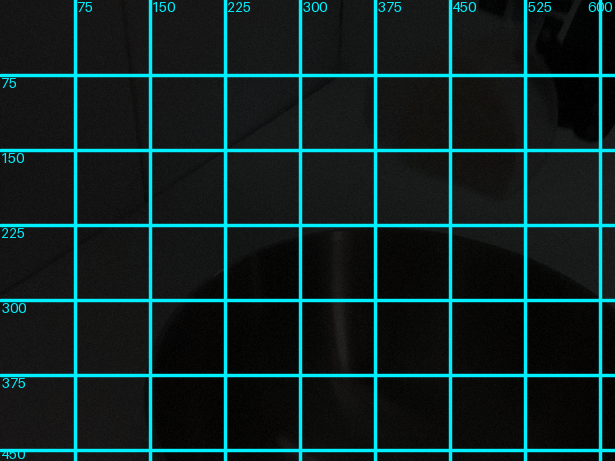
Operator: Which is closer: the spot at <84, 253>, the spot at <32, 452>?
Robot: the spot at <32, 452>
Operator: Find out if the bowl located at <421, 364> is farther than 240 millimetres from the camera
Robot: yes
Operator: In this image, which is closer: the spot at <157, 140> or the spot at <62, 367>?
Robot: the spot at <62, 367>
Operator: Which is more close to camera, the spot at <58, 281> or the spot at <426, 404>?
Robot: the spot at <426, 404>
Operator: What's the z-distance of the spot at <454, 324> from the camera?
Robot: 402 millimetres
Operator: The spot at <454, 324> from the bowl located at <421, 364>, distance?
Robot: 31 millimetres
